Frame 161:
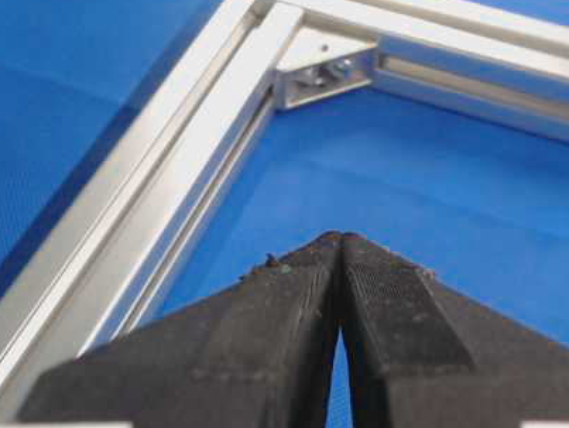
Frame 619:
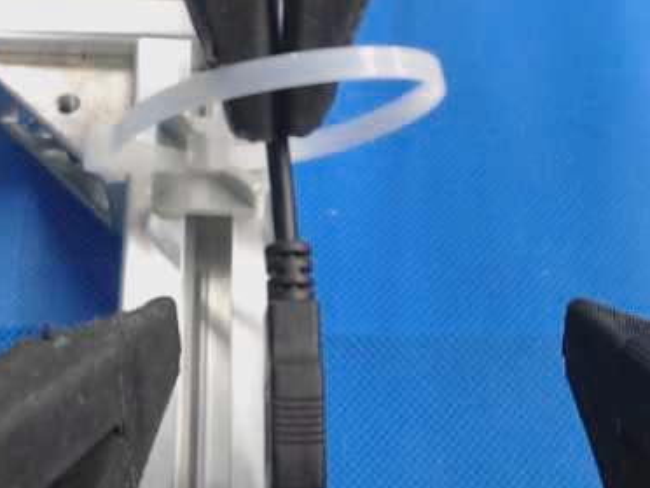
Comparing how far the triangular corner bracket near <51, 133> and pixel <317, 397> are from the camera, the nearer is pixel <317, 397>.
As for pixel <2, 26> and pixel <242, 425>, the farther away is pixel <2, 26>.
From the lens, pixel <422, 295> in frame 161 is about 11 cm away.
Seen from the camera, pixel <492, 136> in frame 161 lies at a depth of 32 cm.
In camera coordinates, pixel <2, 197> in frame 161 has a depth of 30 cm.
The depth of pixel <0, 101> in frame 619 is 22 cm.
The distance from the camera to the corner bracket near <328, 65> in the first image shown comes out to 32 cm.
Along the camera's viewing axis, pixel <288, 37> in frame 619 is 16 cm out.
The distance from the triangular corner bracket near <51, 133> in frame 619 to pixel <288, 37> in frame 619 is 7 cm.
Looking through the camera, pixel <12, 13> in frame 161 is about 36 cm away.
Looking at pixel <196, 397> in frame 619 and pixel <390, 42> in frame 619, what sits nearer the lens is pixel <196, 397> in frame 619.
